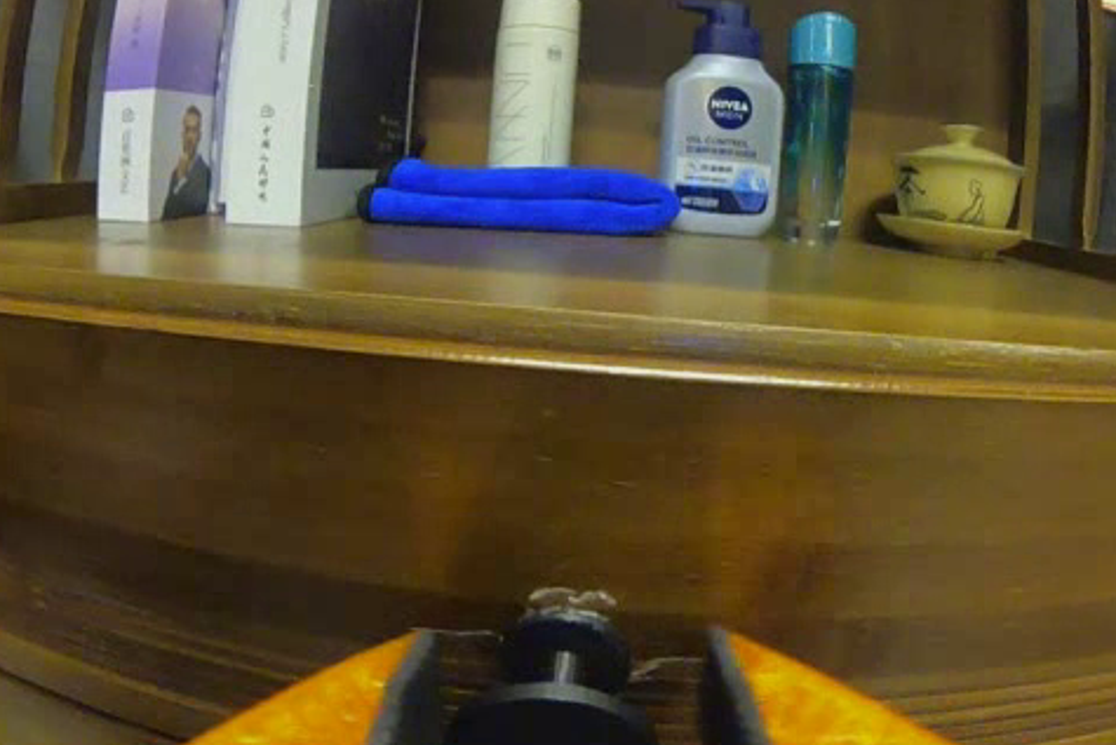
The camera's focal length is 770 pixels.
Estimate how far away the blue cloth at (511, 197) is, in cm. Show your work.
Actual size ≈ 13.4 cm
Edge pixels: (370, 192), (678, 205)
Apparent size = √((678 - 370)² + (205 - 192)²) = 308 px
Distance = focal length · actual size / apparent size = 770 · 13.4 / 308 = 33.5 cm
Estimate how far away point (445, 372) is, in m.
0.143
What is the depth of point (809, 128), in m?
0.380
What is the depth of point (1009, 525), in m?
0.143
